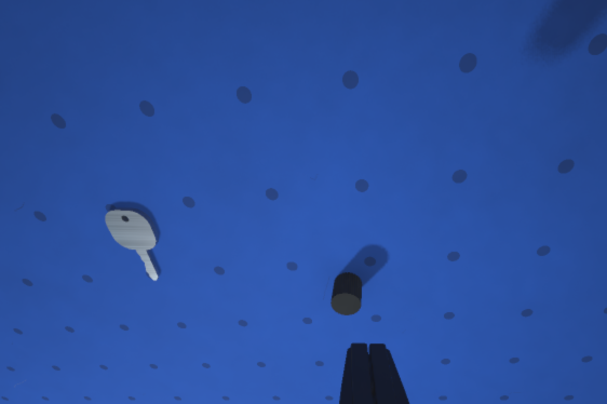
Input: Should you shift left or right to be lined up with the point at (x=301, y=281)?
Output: left
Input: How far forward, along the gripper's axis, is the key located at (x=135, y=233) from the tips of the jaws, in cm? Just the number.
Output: 7.5
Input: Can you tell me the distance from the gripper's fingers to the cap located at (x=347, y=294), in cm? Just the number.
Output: 5.8
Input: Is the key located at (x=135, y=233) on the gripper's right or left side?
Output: left
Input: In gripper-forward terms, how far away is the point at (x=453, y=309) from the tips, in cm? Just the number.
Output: 7.5
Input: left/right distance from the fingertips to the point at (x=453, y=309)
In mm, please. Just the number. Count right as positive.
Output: 59
